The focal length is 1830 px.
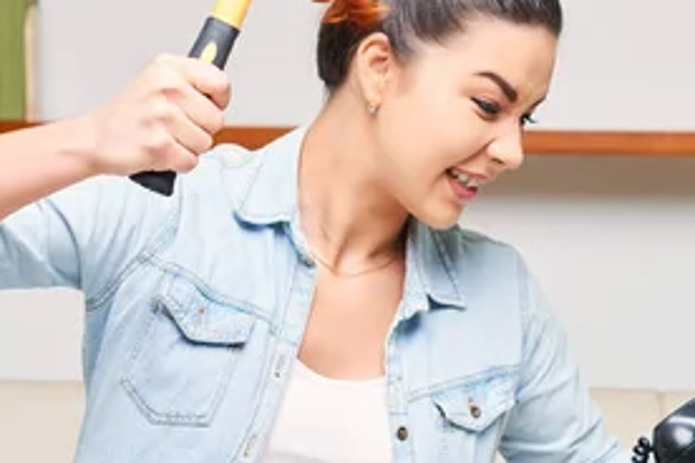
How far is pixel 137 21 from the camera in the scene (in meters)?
3.09

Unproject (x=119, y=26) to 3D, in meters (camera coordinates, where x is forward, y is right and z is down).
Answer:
(3.10, -0.38, -0.34)

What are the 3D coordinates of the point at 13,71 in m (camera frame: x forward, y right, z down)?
(2.95, -0.53, -0.25)

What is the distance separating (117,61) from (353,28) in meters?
1.42

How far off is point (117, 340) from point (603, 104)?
1451mm

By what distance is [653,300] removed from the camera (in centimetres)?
304

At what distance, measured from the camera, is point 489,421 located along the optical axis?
1.84 m

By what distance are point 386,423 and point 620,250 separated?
136cm

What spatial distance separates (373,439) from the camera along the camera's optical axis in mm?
1750

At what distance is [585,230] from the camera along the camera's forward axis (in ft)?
10.00

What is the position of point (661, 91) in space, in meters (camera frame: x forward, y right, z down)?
(3.02, 0.52, -0.23)

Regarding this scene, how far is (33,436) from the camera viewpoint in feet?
7.69

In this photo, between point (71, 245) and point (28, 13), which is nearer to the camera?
point (71, 245)

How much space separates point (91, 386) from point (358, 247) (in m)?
0.30

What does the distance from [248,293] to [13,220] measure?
26 centimetres

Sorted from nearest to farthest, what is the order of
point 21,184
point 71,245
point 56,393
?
point 21,184, point 71,245, point 56,393

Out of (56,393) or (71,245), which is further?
(56,393)

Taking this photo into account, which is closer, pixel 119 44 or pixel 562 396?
pixel 562 396

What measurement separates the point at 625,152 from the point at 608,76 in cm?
26

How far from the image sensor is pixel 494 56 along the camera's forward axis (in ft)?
5.41

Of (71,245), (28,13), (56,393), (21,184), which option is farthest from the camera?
(28,13)

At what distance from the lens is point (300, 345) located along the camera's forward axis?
178 cm

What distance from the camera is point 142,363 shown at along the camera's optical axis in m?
1.75
